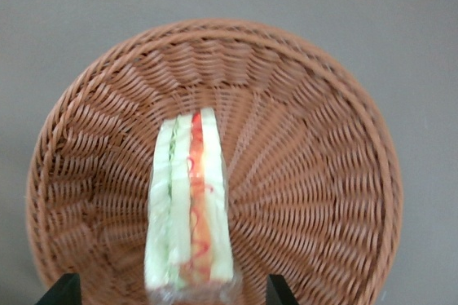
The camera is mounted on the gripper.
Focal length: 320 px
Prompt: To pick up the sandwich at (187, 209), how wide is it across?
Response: 5.2 centimetres

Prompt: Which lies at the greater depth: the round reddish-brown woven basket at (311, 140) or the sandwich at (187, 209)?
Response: the round reddish-brown woven basket

